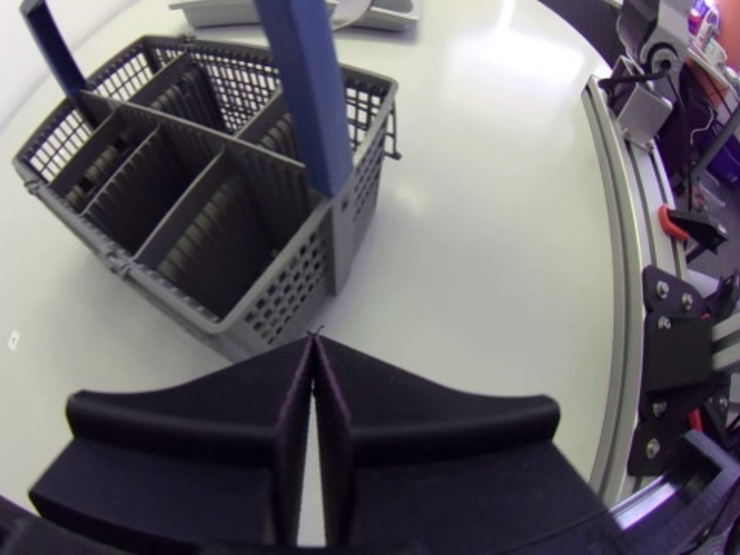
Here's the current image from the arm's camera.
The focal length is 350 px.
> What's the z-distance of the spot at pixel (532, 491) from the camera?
1.5 in
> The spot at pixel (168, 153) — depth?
7.2 in
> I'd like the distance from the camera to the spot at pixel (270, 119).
7.1 in
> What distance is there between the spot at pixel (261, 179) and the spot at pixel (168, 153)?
2.9 in
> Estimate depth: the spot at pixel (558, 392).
8.8 in
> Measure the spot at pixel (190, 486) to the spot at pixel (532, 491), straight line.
1.8 in
